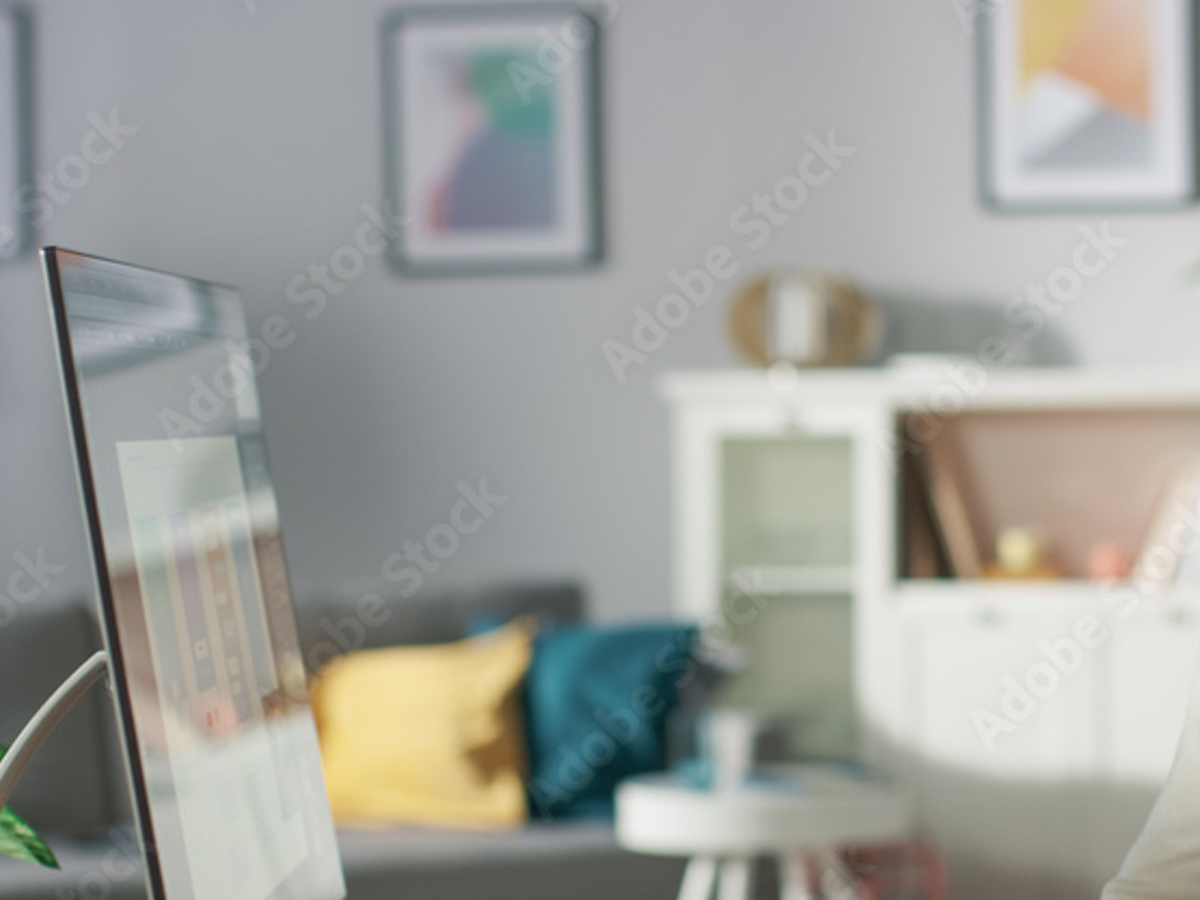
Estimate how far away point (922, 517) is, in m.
4.20
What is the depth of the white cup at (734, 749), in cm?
343.9
